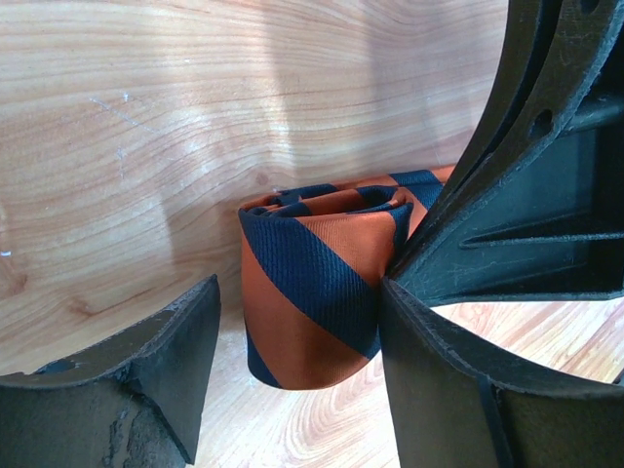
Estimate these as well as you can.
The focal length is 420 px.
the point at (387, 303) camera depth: 13.0cm
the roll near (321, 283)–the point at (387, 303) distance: 2.1cm
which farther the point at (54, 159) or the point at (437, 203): The point at (437, 203)
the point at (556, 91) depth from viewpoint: 12.0cm
